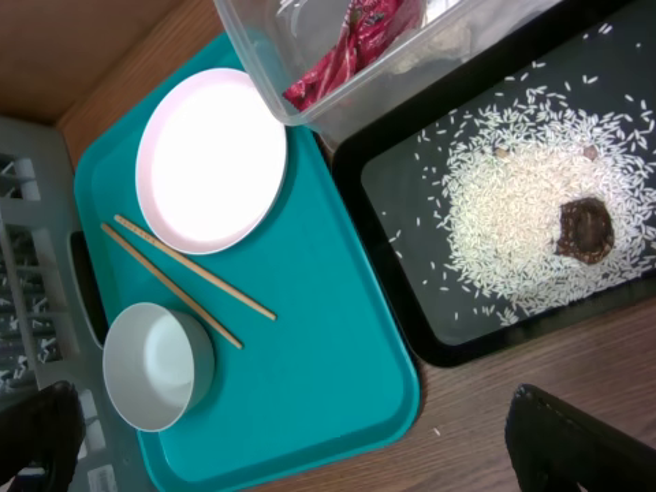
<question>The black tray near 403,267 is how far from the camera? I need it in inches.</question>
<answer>Maybe 14.3 inches.</answer>
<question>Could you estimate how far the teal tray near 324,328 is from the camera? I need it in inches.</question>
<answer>Its depth is about 15.3 inches.</answer>
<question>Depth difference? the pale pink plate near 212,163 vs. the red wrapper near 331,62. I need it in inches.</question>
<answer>Estimated 5.0 inches.</answer>
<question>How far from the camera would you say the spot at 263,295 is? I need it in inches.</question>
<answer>Roughly 16.4 inches from the viewpoint.</answer>
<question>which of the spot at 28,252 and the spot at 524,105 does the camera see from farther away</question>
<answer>The spot at 28,252 lies farther out.</answer>
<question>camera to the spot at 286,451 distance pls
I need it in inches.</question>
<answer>15.6 inches from the camera.</answer>
